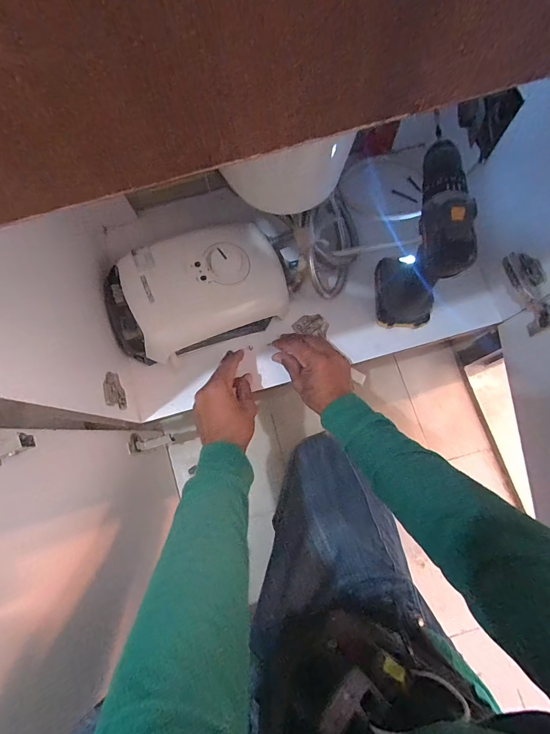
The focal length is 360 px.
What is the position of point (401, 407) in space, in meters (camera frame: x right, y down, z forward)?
(0.269, 0.086, 0.765)

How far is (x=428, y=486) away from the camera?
39.1cm

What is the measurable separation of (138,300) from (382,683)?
0.520m

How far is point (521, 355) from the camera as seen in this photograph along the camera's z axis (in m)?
0.533

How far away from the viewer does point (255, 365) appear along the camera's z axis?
0.585 m

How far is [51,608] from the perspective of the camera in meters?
0.386

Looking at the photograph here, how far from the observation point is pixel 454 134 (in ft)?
1.799

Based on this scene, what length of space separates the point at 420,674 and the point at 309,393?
0.324 m

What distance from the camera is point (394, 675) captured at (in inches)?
13.54

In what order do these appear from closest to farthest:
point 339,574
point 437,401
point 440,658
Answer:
point 440,658 → point 339,574 → point 437,401

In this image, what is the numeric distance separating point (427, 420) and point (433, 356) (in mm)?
144

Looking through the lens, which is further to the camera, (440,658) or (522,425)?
(522,425)

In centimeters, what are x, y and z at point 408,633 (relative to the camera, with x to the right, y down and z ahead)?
(14.8, 29.7, 39.6)

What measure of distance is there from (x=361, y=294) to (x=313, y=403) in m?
0.225

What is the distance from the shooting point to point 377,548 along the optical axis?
484mm

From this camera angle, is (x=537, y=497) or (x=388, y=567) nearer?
(x=388, y=567)

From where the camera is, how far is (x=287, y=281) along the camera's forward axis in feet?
1.879

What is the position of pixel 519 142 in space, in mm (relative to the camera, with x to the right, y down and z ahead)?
(328, -301, 481)

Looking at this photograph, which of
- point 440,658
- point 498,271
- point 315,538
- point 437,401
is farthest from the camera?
point 437,401

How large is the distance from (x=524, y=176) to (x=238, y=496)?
56.5 centimetres

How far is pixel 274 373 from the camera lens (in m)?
0.576

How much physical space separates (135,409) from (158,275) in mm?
213

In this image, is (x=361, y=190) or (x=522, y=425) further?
(x=361, y=190)
